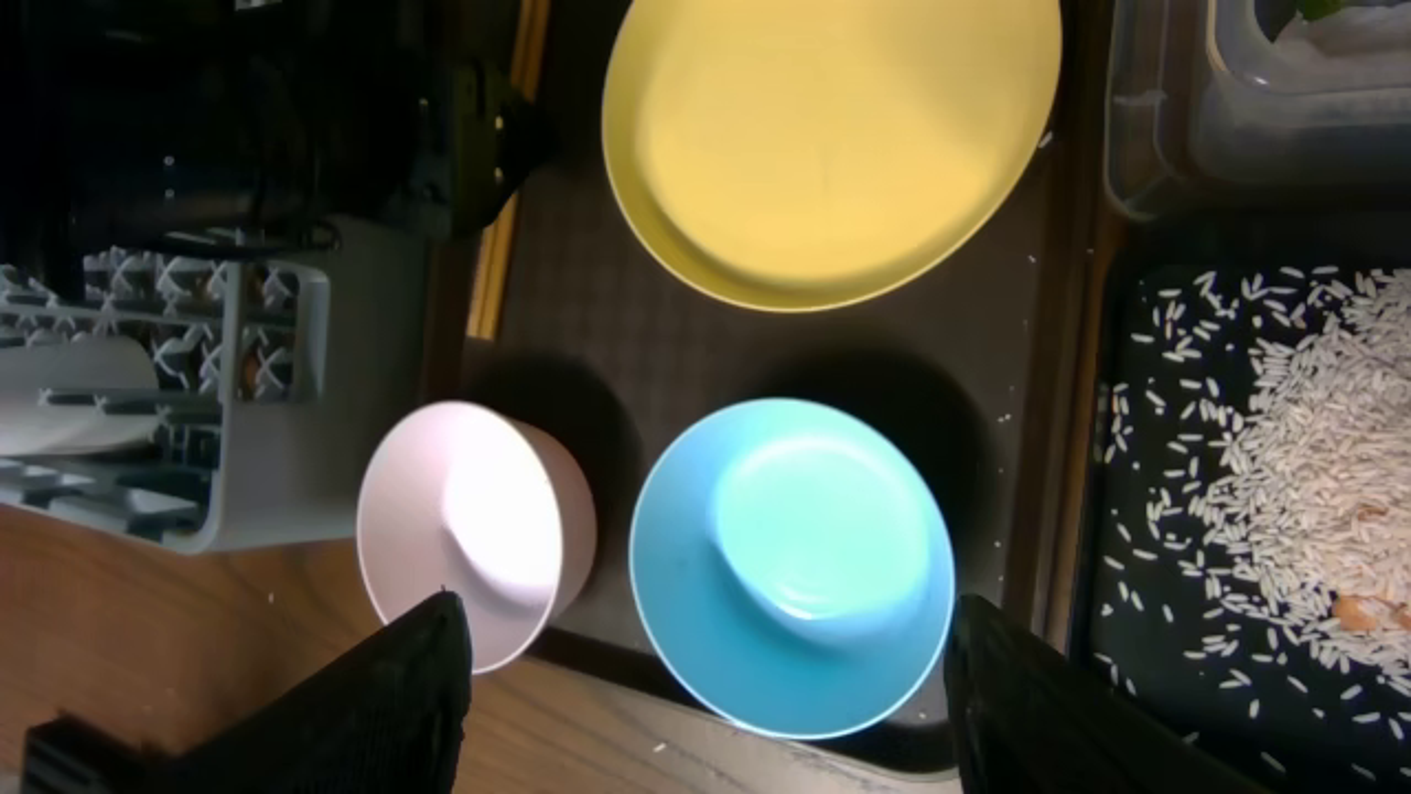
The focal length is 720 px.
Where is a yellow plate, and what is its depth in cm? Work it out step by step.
Pixel: (825, 122)
Endpoints: (605, 155), (1030, 155)
Size in pixels = 1030 - 605 = 425 px
Physical size ~ 17.3 cm
Distance = focal length * physical size / size in pixels = 720 * 17.3 / 425 = 29.3 cm
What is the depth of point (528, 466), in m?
0.344
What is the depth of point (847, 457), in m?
0.279
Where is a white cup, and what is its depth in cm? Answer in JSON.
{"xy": [477, 519], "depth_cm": 36.5}
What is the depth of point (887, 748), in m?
0.282
